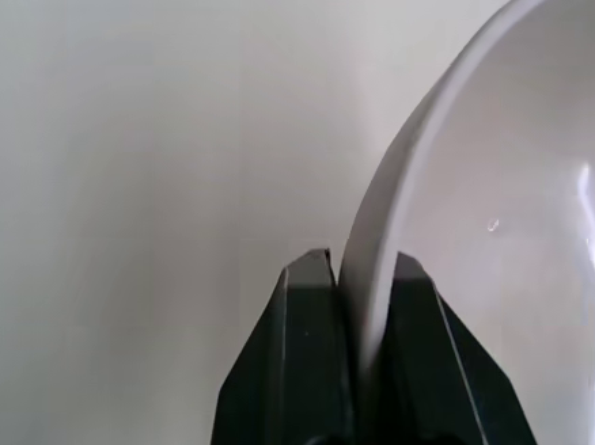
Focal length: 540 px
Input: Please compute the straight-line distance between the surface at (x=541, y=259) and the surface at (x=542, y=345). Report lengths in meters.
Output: The direct distance between the surface at (x=541, y=259) and the surface at (x=542, y=345) works out to 0.022 m.
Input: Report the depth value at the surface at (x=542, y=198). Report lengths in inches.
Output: From the lens, the surface at (x=542, y=198) is about 5.2 in away.
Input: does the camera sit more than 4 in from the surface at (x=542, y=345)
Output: yes
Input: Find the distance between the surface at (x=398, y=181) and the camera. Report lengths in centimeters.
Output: From where the picture was taken, the surface at (x=398, y=181) is about 7.0 cm away.
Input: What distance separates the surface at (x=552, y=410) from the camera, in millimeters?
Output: The surface at (x=552, y=410) appears at a camera distance of 137 mm.
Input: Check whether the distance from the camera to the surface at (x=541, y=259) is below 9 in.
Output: yes
